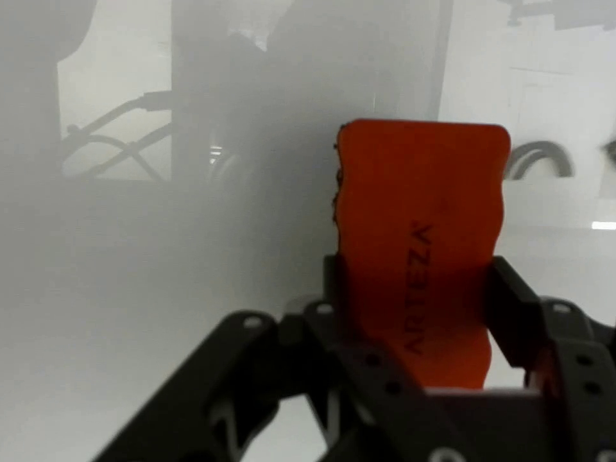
From the viewpoint of this photo, the surface at 344,154 is 6 inches away.
The depth of the white board at pixel 104,289 is 8 inches.
distance from the eraser at pixel 421,193 to the white board at pixel 104,289 is roughly 5 inches
As for the surface at 553,110 and the eraser at pixel 421,193, the farther away is the surface at 553,110.
The distance from the surface at 553,110 to the surface at 548,380 is 6 inches.
